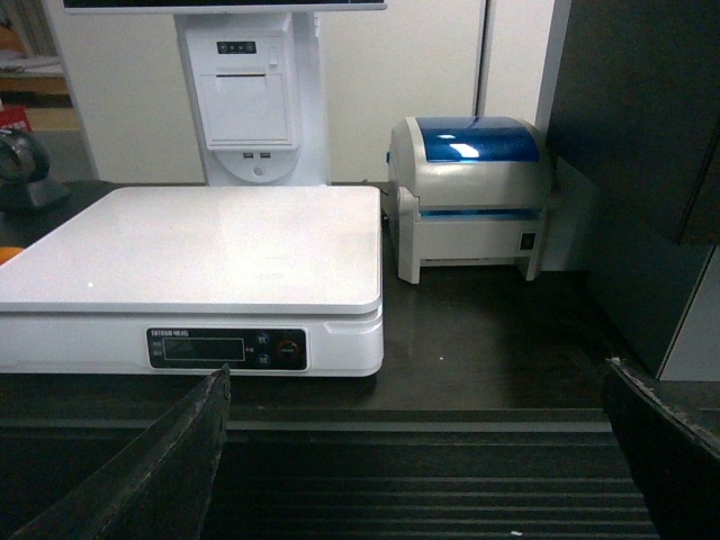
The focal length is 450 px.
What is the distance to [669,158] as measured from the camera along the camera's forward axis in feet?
0.958

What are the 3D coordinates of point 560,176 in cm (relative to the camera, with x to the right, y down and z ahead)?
(21.2, -11.4, 50.4)

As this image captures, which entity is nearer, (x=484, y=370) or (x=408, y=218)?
(x=484, y=370)

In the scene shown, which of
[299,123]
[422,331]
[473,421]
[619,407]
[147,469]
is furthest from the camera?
[299,123]

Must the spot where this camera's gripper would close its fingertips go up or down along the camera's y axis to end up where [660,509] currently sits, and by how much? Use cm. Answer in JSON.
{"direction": "down", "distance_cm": 1.8}

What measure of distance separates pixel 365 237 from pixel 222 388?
37.9 centimetres

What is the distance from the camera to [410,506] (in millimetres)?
434

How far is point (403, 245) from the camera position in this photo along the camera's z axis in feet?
1.778

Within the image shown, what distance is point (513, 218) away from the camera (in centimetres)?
51.3

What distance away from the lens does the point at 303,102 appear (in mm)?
613

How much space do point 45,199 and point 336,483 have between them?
2.333 feet

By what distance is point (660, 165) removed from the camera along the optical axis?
0.302 meters

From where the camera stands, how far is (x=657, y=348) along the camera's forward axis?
1.327ft

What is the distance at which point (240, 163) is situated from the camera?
0.652m

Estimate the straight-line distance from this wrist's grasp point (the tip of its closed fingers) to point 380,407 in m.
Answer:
0.294

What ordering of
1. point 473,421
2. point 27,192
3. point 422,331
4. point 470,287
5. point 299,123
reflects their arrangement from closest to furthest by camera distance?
point 473,421 < point 422,331 < point 470,287 < point 299,123 < point 27,192

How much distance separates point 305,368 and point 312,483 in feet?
0.410

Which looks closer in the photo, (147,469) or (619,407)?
(147,469)

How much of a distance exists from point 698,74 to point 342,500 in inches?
16.84

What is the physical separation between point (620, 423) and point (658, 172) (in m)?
0.276

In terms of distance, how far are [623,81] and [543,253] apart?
23.9cm

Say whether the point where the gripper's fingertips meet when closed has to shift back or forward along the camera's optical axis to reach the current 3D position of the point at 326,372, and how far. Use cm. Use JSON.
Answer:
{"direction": "forward", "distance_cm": 28.1}

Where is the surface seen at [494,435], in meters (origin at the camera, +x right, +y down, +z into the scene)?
(0.110, 0.138, 0.401)

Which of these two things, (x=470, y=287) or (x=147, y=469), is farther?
(x=470, y=287)

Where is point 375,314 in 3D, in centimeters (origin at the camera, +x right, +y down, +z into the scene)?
(0.5, 2.9, 37.8)

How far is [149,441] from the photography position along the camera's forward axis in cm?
7.6

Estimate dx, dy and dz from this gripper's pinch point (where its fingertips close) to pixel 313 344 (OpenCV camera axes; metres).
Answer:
(-0.054, 0.031, 0.270)
